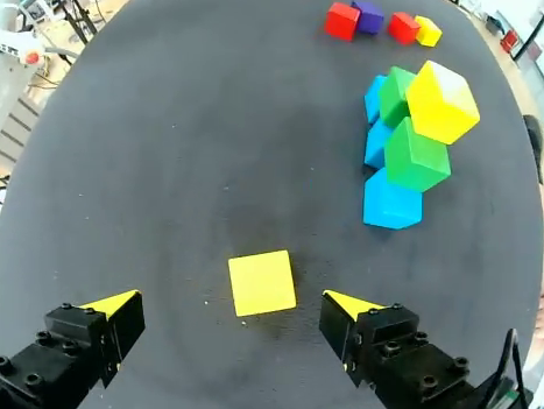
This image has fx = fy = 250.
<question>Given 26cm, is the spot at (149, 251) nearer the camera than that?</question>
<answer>yes</answer>
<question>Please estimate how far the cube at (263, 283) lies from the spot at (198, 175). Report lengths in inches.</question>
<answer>roughly 3.4in</answer>
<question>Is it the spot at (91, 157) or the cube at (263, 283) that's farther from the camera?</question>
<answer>the spot at (91, 157)</answer>
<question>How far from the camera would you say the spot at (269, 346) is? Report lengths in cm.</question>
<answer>roughly 13.3cm</answer>
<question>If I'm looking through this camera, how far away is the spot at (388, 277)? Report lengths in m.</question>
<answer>roughly 0.149m</answer>
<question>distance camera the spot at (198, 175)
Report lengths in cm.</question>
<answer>roughly 16.0cm</answer>
